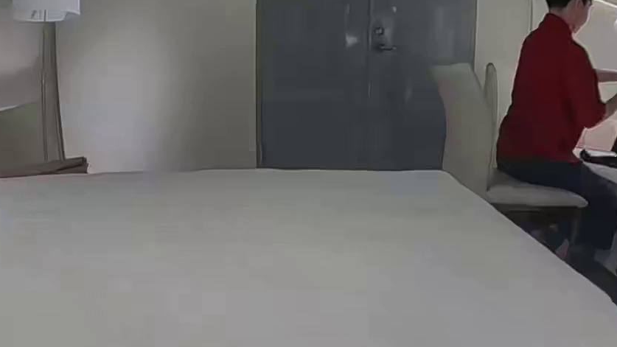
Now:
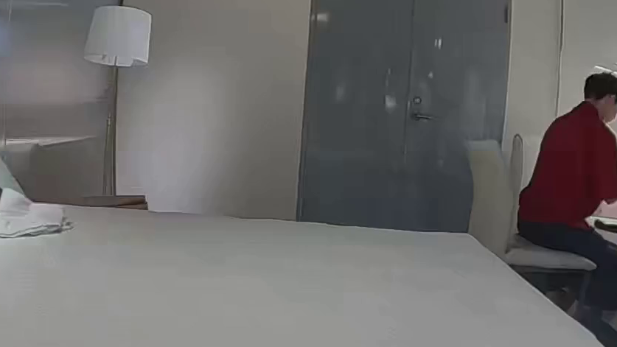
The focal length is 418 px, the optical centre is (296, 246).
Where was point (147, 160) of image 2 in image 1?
[88, 120]
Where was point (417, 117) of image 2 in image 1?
[380, 49]
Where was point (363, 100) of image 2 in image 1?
[321, 35]
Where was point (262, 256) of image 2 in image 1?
[191, 217]
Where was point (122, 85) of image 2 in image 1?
[60, 46]
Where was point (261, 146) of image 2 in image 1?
[213, 94]
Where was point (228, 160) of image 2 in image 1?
[179, 112]
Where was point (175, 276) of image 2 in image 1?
[80, 254]
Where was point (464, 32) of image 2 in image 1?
out of view
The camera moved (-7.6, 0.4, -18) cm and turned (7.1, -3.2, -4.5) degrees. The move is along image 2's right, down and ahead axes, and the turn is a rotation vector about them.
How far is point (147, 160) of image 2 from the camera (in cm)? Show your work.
Same point in image 1: (88, 120)
Lens distortion: too large to triangulate
Depth ≈ 281.3 cm
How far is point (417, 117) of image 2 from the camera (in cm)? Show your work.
Same point in image 1: (380, 49)
Lens distortion: too large to triangulate
Depth ≈ 270.2 cm
